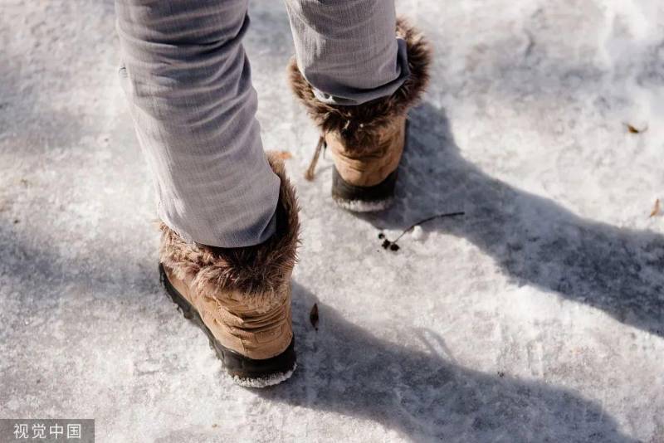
The direct distance between the fur trim on boot at (242, 262) and the thin twig at (412, 226) works out to 1.1 feet.
Between pixel (607, 125) and the fur trim on boot at (242, 262), the nearer to the camera turns out to be the fur trim on boot at (242, 262).
From where the picture was taken, the tan suede boot at (241, 294) is about 3.6 feet away.
The black rubber boot sole at (234, 358) appears at a camera distance of 4.0 feet.
The z-distance from the camera to pixel (625, 50) is 4.9 feet.
For pixel (61, 39) versus pixel (344, 313), the deeper object is pixel (61, 39).
The distance from the camera to the thin twig is 4.5 feet.
